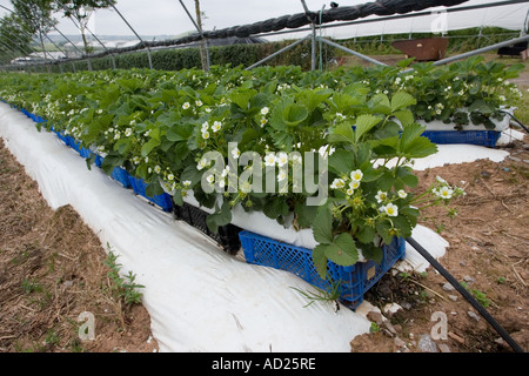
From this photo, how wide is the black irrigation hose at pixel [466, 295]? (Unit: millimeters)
roughly 21 millimeters

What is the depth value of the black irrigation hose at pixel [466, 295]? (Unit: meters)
roughly 1.294 meters

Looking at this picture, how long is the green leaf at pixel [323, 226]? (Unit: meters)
roughly 0.111 meters

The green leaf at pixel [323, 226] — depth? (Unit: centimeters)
roughly 116.5 centimeters

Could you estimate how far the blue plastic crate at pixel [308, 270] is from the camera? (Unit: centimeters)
roughly 139.1 centimeters

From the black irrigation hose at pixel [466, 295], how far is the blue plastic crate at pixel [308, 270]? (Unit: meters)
roughly 0.520 meters

